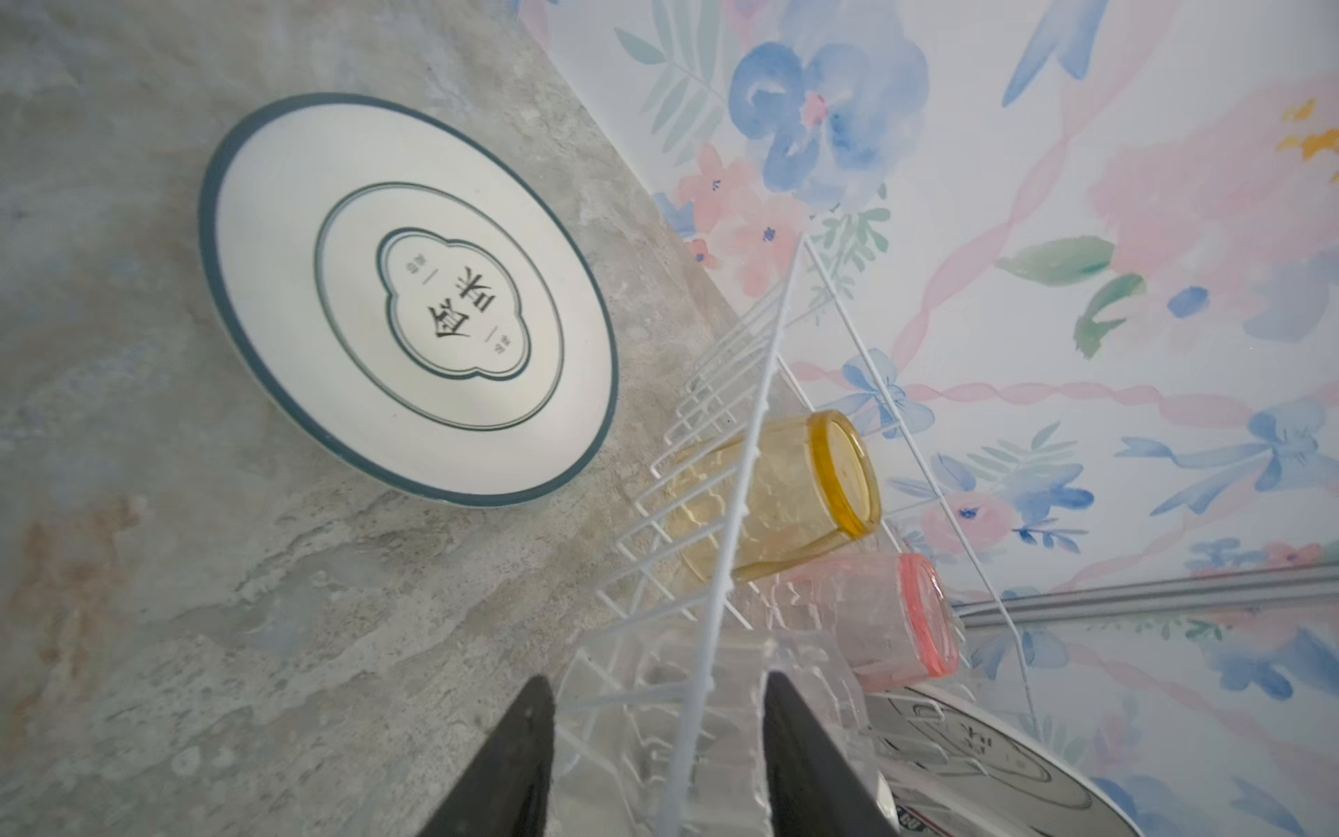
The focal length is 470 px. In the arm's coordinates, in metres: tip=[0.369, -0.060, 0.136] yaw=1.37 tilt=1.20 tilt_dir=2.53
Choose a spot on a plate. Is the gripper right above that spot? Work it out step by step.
Plate: at (411, 303)
Going straight down, the gripper lands at: (414, 722)
Error right in the image ≈ -0.045 m
Error up in the image ≈ 0.146 m
Image right, in the arm's axes = (cos(yaw), sin(yaw)) = (cos(1.37), sin(1.37)) = (0.199, 0.980)
Image up, in the arm's axes = (-sin(yaw), cos(yaw)) = (-0.980, 0.199)
Move = error right × image right + error up × image up = -0.045 × (0.199, 0.980) + 0.146 × (-0.980, 0.199) = (-0.152, -0.015) m
Target = tip + move = (0.369, -0.060) + (-0.152, -0.015) = (0.217, -0.075) m
Length of the move = √((-0.152)² + (-0.015)²) = 0.153 m
Lined up (within 0.02 m)? 0.153 ≥ 0.02, so no
